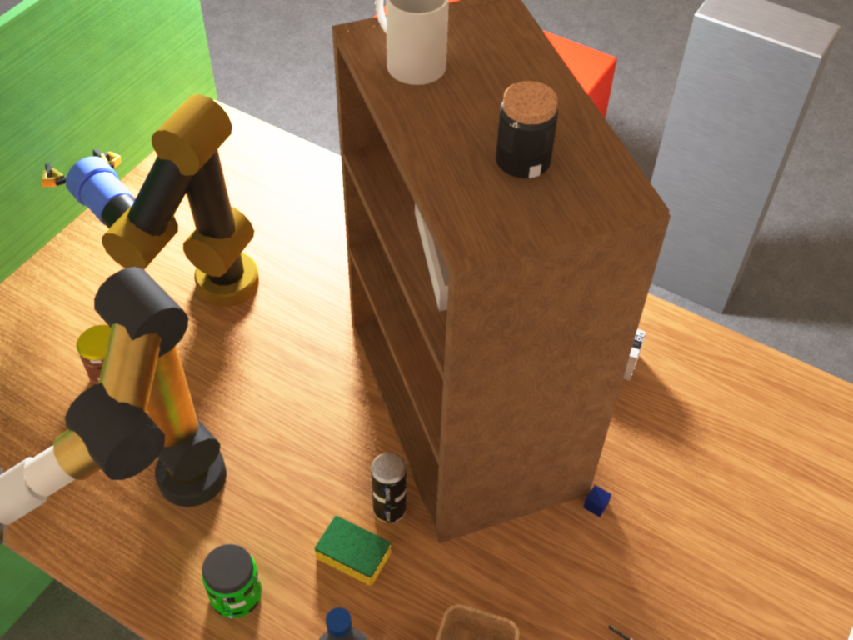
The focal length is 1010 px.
[request] Check whether the can seen at (389, 487) measures more than 0.12 meters from side to side.
A) Yes
B) No
[reply] B) No
[request] would the sponge seen at (352, 550) be more than 0.2 meters across
A) No
B) Yes
[reply] A) No
[request] Give me a length estimate for the sponge seen at (352, 550).
A) 0.1 meters
B) 0.2 meters
[reply] A) 0.1 meters
[request] Does the width of the jar seen at (231, 581) exceed 0.035 meters?
A) Yes
B) No
[reply] A) Yes
[request] how far away is the jar seen at (231, 581) from the camera in this shot
A) 6.8 meters
B) 3.1 meters
C) 1.4 meters
D) 14.8 meters
[reply] C) 1.4 meters
[request] Say how far the cube seen at (597, 501) is from the jar seen at (231, 581).
A) 0.3 meters
B) 0.6 meters
[reply] B) 0.6 meters
